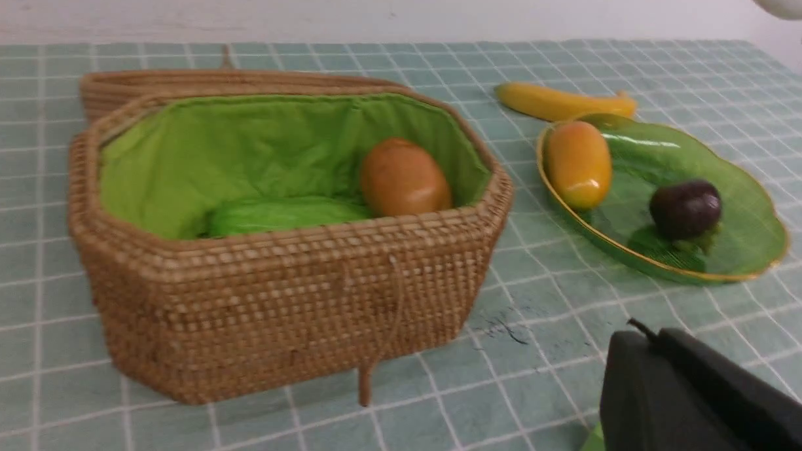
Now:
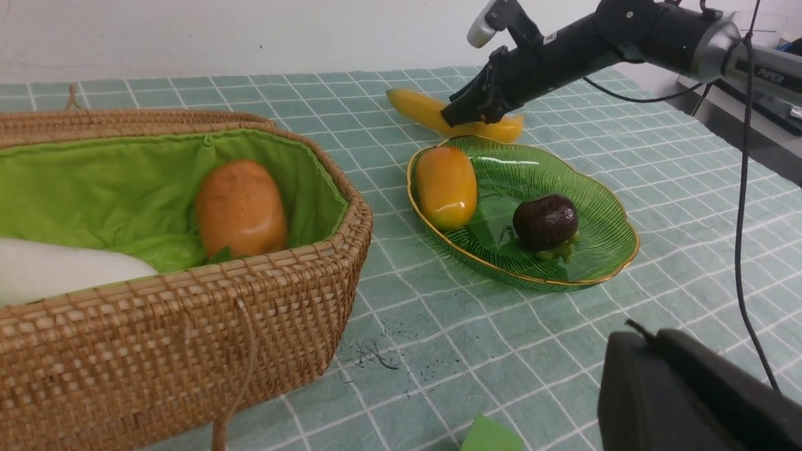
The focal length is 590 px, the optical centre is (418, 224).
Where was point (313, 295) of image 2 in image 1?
[456, 259]
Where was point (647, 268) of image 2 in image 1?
[796, 270]
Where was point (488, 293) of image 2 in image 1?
[621, 279]
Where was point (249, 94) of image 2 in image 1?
[382, 62]
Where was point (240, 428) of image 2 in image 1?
[376, 380]
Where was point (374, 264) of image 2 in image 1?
[504, 236]
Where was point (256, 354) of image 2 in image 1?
[401, 309]
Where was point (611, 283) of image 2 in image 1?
[755, 282]
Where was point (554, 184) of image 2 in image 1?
[693, 169]
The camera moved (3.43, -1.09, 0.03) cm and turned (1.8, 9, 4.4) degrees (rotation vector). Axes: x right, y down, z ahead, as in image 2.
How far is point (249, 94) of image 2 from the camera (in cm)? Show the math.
Same point in image 1: (382, 62)
Lens distortion: small
Without the rotation = (382, 62) rotated by (-1.8, -9, -4.4) degrees = (276, 85)
Shift in x = 276 − 249 = 27 px
Pixels from centre = 276 − 418 = -142 px
Depth = (focal length × move right − pixels from centre × move ahead) ÷ shift = (590 × 3.43 − (-142) × 0.03) ÷ 27 = (2023.7 − (-4.26)) ÷ 27 = 2027.96 ÷ 27 = 75.1 cm
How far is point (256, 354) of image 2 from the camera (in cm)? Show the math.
Same point in image 1: (401, 309)
Lens distortion: small
Without the rotation = (401, 309) rotated by (-1.8, -9, -4.4) degrees = (314, 334)
Shift in x = 314 − 256 = 58 px
Pixels from centre = 314 − 418 = -104 px
Depth = (focal length × move right − pixels from centre × move ahead) ÷ shift = (590 × 3.43 − (-104) × 0.03) ÷ 58 = (2023.7 − (-3.12)) ÷ 58 = 2026.82 ÷ 58 = 34.9 cm
